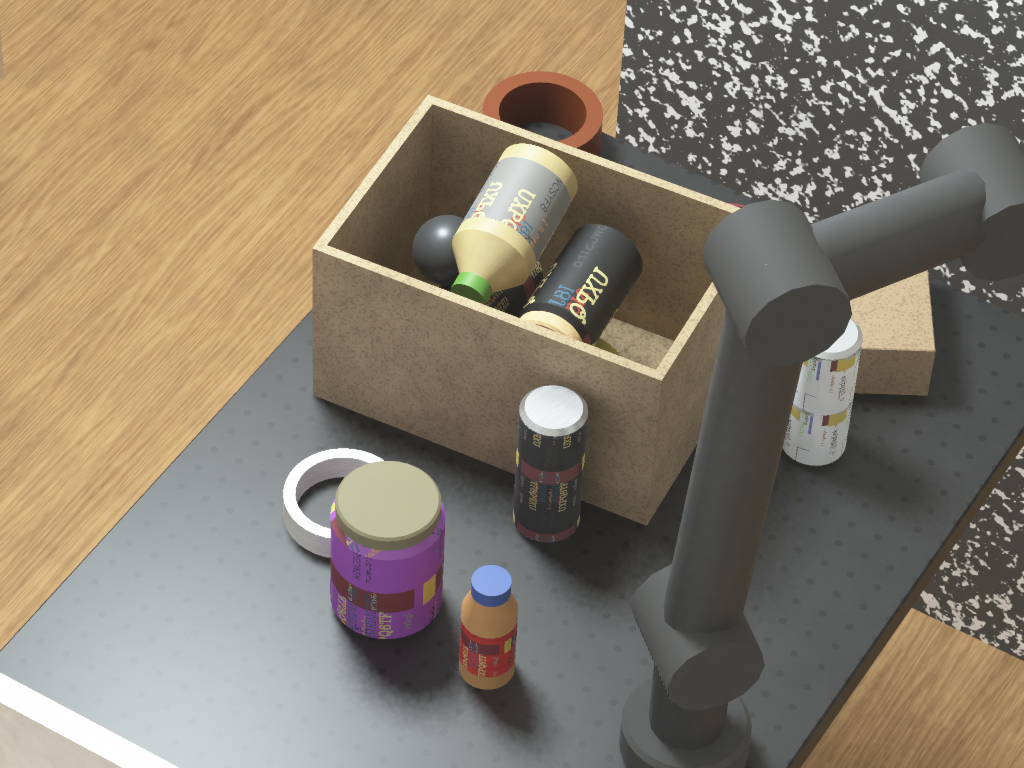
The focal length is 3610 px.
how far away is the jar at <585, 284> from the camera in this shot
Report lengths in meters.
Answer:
2.85m
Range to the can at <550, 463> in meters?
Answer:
2.77m
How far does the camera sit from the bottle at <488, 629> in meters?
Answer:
2.70m
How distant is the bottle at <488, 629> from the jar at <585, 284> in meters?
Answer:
0.31m
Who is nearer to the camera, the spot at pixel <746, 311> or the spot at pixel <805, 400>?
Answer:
The spot at pixel <746, 311>
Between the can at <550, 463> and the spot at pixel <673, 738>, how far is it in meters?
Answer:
0.24m
